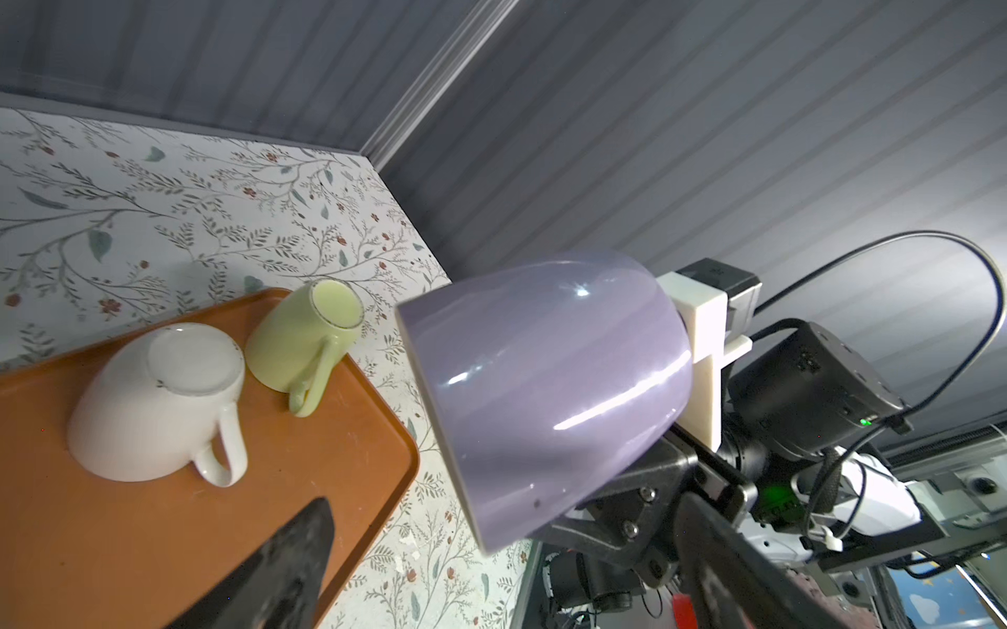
(1) Which is farther away in this picture, the pale green mug at (300, 344) or the white mug at (152, 403)?
Solution: the pale green mug
(2) Longest side of the pale green mug at (300, 344) — how long?
Solution: 12.1 cm
(3) Is the pale green mug at (300, 344) more than 10 cm in width?
Solution: no
